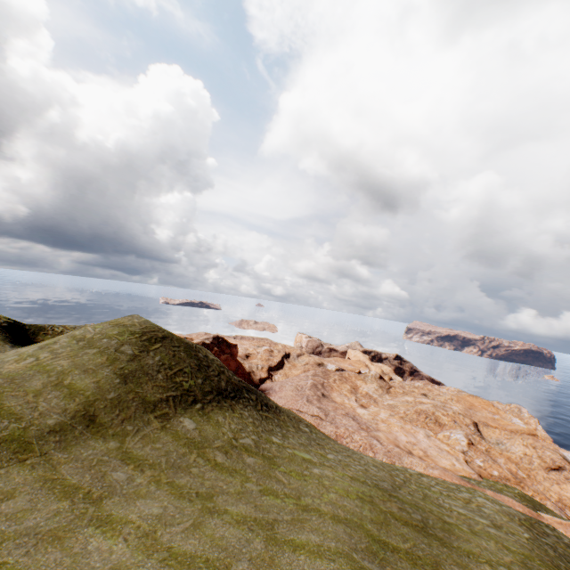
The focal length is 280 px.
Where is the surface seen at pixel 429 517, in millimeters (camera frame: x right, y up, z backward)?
(7859, -12647, -15477)

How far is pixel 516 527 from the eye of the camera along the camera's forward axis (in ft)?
58.6

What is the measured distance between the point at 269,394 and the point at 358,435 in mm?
20017

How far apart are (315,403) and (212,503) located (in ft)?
95.8

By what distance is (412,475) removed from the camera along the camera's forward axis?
24.4 m

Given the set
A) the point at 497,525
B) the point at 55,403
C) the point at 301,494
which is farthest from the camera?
the point at 497,525

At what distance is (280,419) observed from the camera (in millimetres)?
27312

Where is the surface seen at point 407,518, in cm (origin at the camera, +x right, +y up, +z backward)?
(615, -1173, -1430)

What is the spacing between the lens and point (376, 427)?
3394cm

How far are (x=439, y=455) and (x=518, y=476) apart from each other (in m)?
8.38

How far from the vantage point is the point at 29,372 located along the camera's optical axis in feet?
57.2

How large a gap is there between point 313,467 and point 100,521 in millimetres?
12207

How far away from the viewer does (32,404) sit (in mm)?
15016

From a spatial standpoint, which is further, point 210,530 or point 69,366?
point 69,366

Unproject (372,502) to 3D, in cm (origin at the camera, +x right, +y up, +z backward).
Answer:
(458, -1136, -1487)

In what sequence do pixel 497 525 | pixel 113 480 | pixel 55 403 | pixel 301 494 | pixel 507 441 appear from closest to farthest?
pixel 113 480, pixel 301 494, pixel 55 403, pixel 497 525, pixel 507 441

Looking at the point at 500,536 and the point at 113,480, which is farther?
the point at 500,536

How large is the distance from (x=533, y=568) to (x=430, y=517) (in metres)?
4.29

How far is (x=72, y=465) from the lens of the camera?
12.5 metres

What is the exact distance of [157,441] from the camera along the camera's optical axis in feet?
51.6

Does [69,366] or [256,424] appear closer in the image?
[69,366]

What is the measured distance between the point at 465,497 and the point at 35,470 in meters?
26.9

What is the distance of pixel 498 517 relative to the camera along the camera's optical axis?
60.8 ft
